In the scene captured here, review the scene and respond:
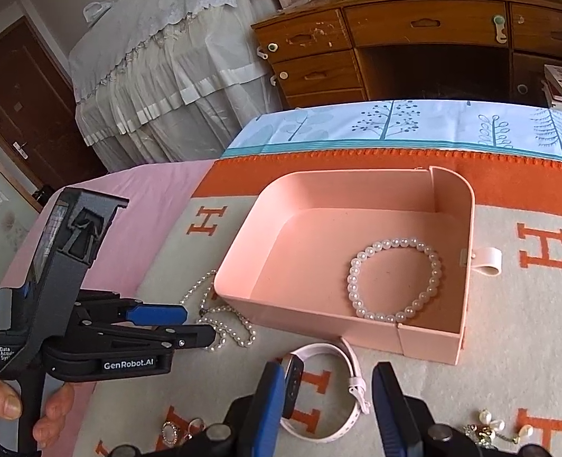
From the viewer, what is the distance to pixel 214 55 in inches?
42.91

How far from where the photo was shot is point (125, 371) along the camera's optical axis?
161 mm

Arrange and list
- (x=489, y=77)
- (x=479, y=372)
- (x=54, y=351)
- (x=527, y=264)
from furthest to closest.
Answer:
1. (x=489, y=77)
2. (x=527, y=264)
3. (x=479, y=372)
4. (x=54, y=351)

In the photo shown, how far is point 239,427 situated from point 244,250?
0.642ft

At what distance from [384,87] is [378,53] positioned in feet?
0.489

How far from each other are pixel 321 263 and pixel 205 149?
4.505ft

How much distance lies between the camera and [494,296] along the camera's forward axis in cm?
18.4

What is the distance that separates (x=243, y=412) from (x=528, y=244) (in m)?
0.234

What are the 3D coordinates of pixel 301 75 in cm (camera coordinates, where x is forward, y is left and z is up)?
(111.5, -5.9, 57.8)

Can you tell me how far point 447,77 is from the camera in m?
1.095

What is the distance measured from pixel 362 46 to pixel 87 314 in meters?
1.053

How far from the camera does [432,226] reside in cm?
24.2

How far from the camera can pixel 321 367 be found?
0.676 ft

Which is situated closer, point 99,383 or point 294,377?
point 294,377

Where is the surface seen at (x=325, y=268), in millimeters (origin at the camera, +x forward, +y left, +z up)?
(259, -36, -32)

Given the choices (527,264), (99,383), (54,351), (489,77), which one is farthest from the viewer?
(489,77)

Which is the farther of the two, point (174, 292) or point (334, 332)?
point (174, 292)

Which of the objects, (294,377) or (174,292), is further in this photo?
(174,292)

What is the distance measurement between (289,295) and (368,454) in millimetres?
138

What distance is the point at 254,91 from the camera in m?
1.248

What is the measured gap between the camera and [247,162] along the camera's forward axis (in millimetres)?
427

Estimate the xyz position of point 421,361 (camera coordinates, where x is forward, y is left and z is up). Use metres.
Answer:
(0.179, -0.089, -0.083)

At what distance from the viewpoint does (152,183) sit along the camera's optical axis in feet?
2.785
